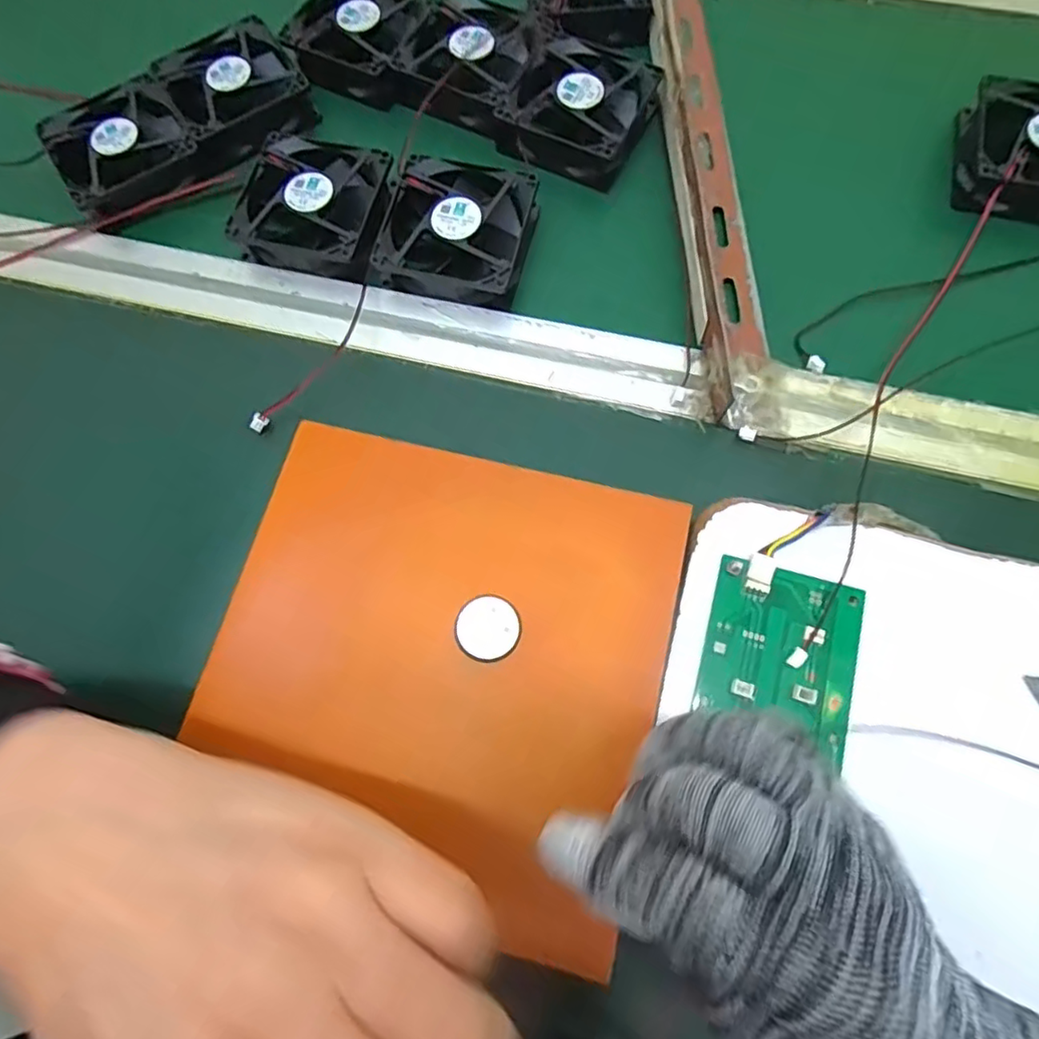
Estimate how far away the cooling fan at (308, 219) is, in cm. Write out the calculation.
Endpoints: (241, 191), (381, 218)
Physical size: about 8.6 cm
Size in pixels = sqrt((381 - 241)^2 + (218 - 191)^2) = 143 px
Focal length: about 610 px
Distance from the camera = focal length * physical size / size in pixels = 610 * 8.6 / 143 = 36.7 cm
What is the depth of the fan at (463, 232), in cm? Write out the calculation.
Endpoints: (384, 219), (529, 247)
Physical size: about 8.6 cm
Size in pixels = sqrt((529 - 384)^2 + (247 - 219)^2) = 148 px
Distance from the camera = focal length * physical size / size in pixels = 610 * 8.6 / 148 = 35.4 cm
